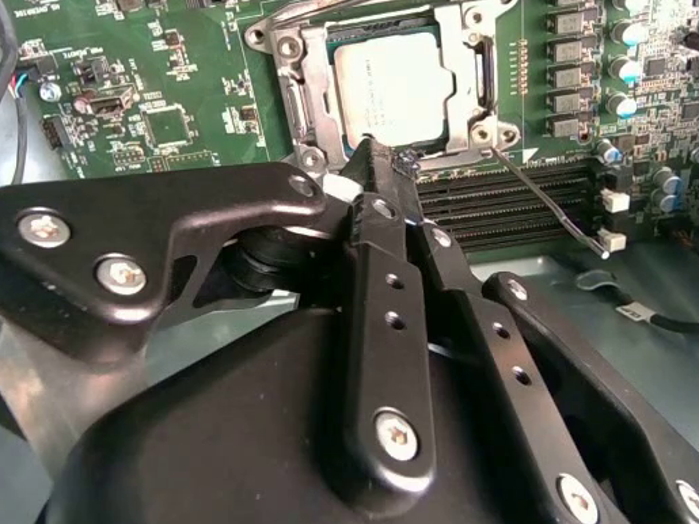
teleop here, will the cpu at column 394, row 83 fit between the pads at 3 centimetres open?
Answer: no
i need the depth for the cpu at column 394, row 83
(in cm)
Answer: 20.6
